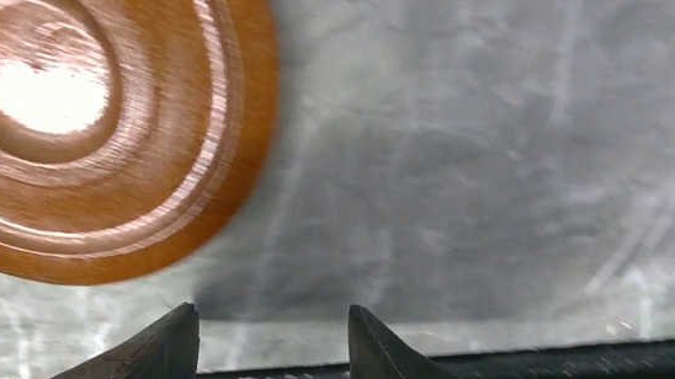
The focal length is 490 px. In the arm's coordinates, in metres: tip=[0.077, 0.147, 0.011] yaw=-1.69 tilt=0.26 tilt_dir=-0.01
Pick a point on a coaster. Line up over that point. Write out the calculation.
Coaster: at (73, 97)
Where the gripper would land: (273, 305)
Error right in the picture ≈ -0.042 m
Error up in the picture ≈ 0.067 m
Picture right, in the arm's axes = (cos(yaw), sin(yaw)) = (cos(-1.69), sin(-1.69)) = (-0.119, -0.993)
Picture up, in the arm's axes = (-sin(yaw), cos(yaw)) = (0.993, -0.119)
Move = error right · picture right + error up · picture up = -0.042 · (-0.119, -0.993) + 0.067 · (0.993, -0.119) = (0.072, 0.034) m
New position = tip + move = (0.077, 0.147) + (0.072, 0.034) = (0.149, 0.181) m
Length of the move = √(0.072² + 0.034²) = 0.080 m
Lined up already (within 0.02 m)? 0.080 ≥ 0.02, so no
